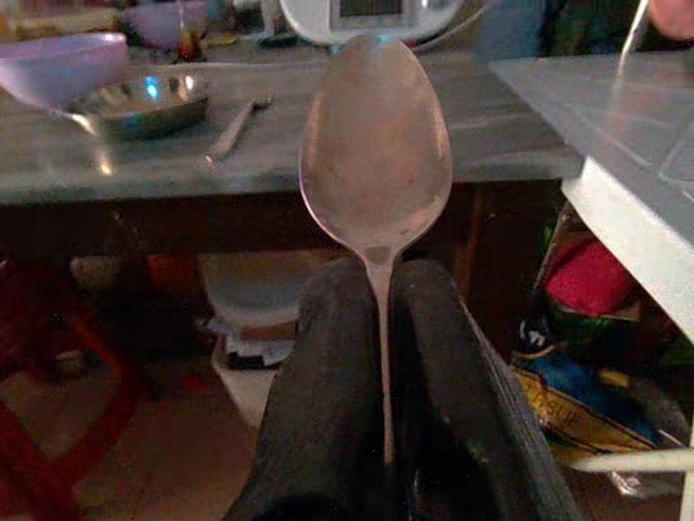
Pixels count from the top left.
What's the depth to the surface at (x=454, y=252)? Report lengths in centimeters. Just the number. 40.9
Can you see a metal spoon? yes
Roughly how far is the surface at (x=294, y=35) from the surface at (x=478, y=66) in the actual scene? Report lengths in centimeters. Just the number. 42.2
